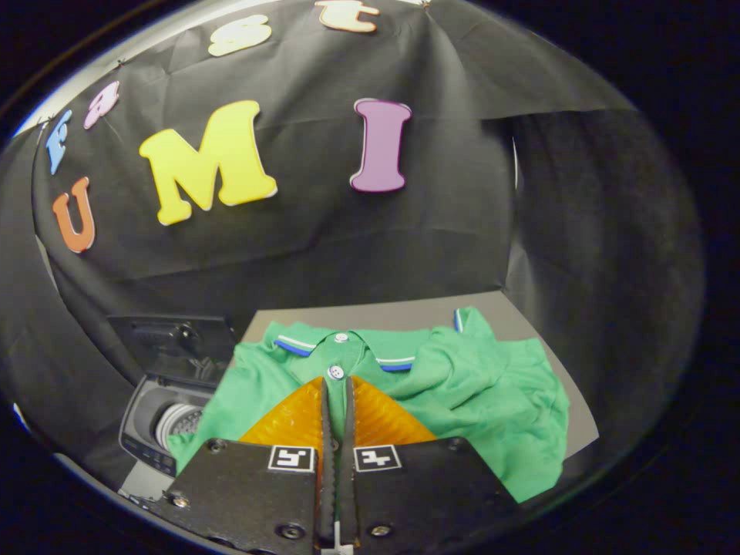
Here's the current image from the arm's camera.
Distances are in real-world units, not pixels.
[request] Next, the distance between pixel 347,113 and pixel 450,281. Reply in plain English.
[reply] Straight line: 59.7 cm.
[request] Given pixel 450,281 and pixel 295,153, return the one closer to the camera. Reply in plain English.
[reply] Pixel 295,153, by the look of it.
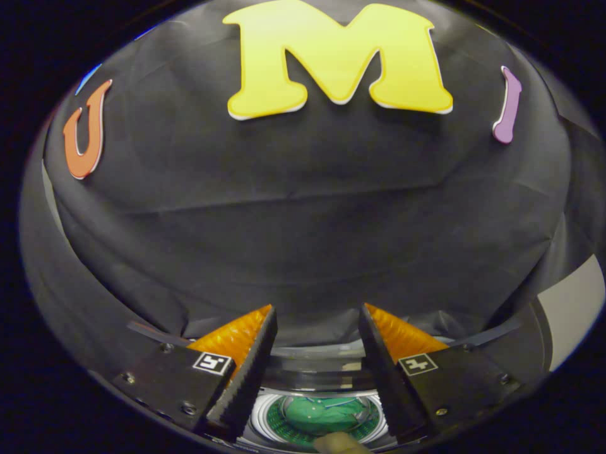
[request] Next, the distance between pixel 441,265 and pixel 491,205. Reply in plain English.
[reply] Straight line: 26.0 cm.
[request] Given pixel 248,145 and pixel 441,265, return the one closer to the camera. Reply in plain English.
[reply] Pixel 248,145, by the look of it.
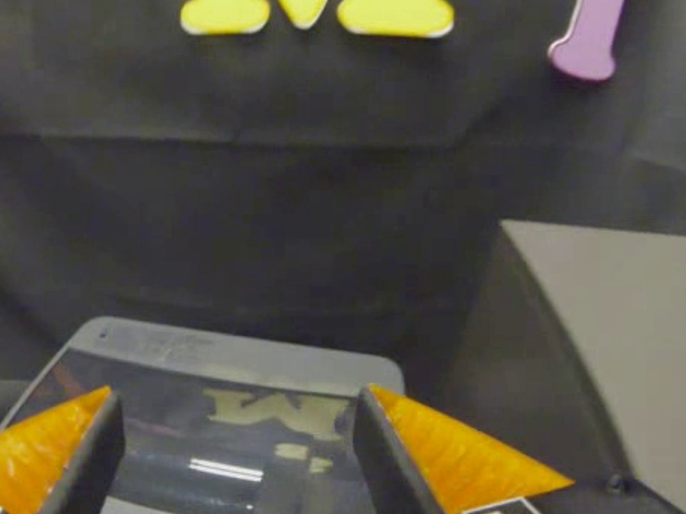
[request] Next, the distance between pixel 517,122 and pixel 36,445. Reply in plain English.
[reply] Straight line: 72.1 cm.
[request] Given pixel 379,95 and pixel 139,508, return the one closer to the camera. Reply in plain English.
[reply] Pixel 139,508, by the look of it.
